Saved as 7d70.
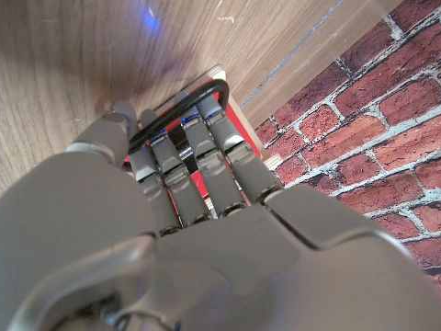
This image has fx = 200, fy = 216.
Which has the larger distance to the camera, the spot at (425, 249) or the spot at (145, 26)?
The spot at (425, 249) sits farther back.
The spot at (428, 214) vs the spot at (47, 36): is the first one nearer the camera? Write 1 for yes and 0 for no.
0
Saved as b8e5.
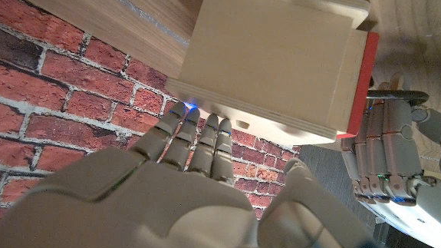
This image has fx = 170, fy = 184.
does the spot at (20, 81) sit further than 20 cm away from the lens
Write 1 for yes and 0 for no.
1
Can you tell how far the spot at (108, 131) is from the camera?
I'd say 47.8 cm.
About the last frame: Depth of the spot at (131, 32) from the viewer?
Looks like 33.9 cm.
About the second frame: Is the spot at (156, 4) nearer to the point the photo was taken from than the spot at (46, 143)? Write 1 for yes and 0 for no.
1
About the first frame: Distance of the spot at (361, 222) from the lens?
Close to 6.5 cm.
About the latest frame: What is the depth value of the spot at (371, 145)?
I'd say 19.4 cm.
